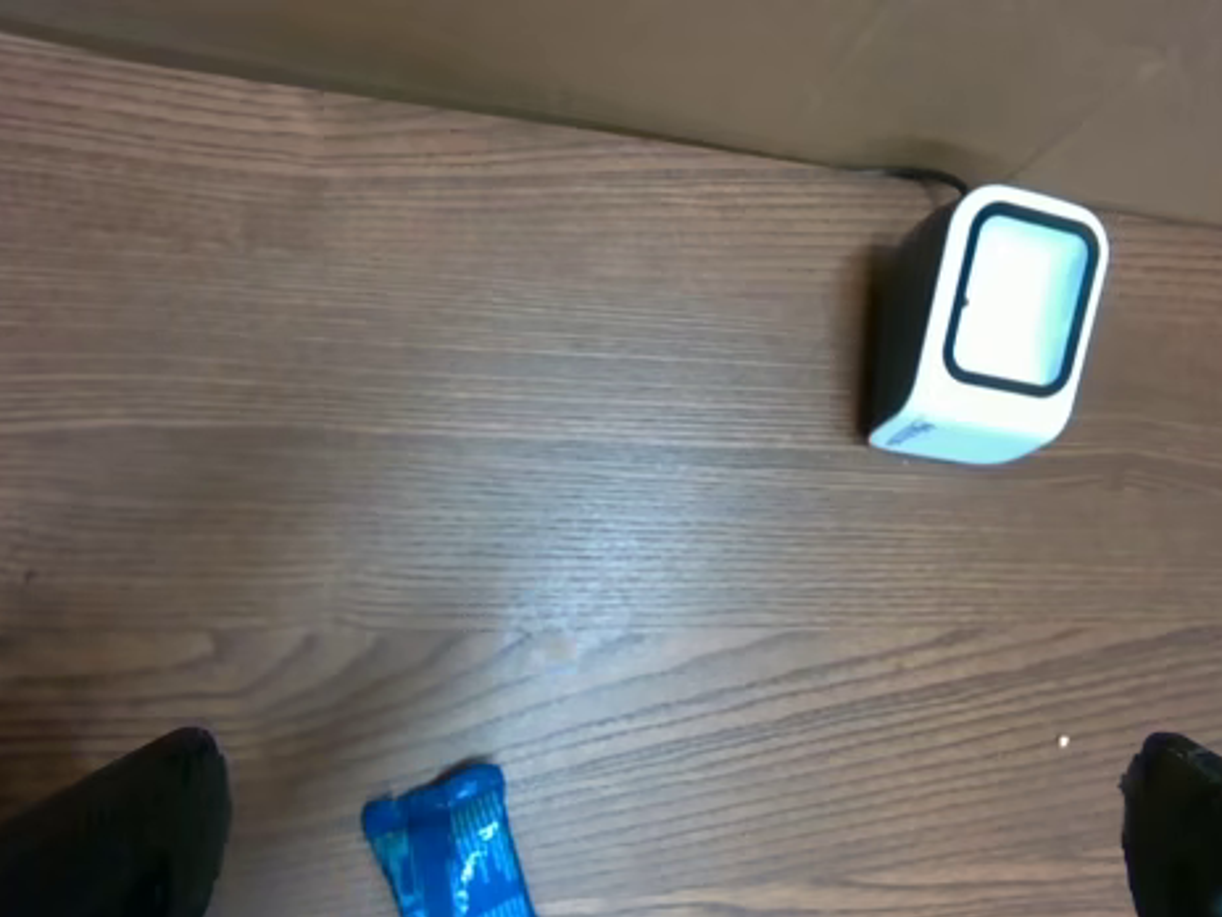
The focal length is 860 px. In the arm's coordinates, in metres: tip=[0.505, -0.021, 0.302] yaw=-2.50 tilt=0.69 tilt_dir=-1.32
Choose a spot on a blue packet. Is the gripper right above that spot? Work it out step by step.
Blue packet: pixel (435, 831)
Going straight down, the gripper lands at: (458, 665)
Offset right in the picture ≈ -0.007 m
Offset up in the picture ≈ -0.067 m
Picture right, in the arm's axes = (cos(yaw), sin(yaw)) = (cos(-2.50), sin(-2.50)) = (-0.801, -0.598)
Picture up, in the arm's axes = (-sin(yaw), cos(yaw)) = (0.598, -0.801)
Move = offset right × picture right + offset up × picture up = -0.007 × (-0.801, -0.598) + (-0.067) × (0.598, -0.801) = (-0.034, 0.058) m
New position = tip + move = (0.505, -0.021) + (-0.034, 0.058) = (0.471, 0.037) m
Length of the move = √((-0.034)² + 0.058²) = 0.067 m
Lined up (within 0.02 m)? 0.067 ≥ 0.02, so no
